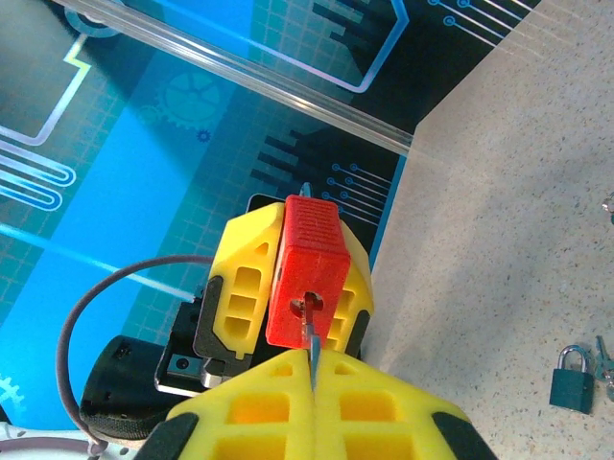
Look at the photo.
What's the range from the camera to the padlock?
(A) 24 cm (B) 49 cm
(A)
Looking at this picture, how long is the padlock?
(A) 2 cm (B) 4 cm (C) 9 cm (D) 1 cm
(B)
